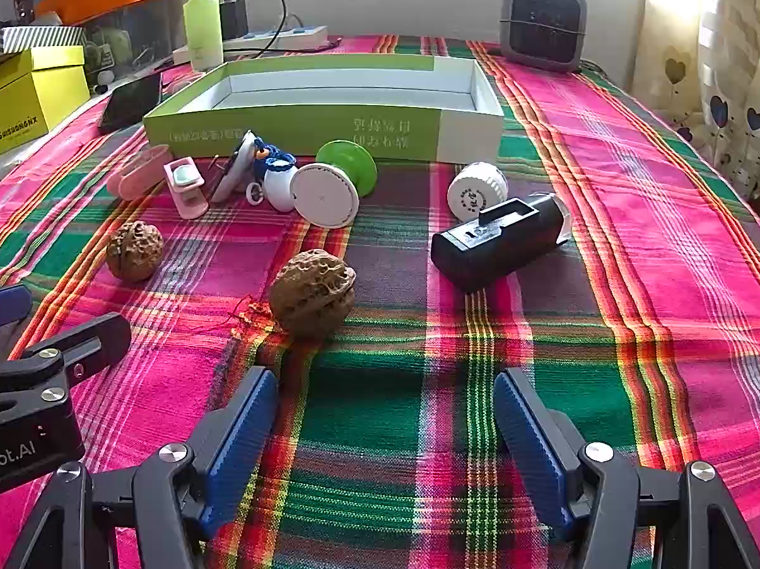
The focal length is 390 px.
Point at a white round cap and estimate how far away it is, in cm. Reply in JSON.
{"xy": [477, 188], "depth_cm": 17.3}
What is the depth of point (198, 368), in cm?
12.6
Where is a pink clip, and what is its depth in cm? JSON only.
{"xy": [134, 179], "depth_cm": 20.6}
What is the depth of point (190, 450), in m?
0.070
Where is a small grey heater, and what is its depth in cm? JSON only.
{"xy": [543, 14], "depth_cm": 39.5}
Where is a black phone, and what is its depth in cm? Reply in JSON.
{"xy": [134, 99], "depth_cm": 34.5}
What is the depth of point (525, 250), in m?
0.155
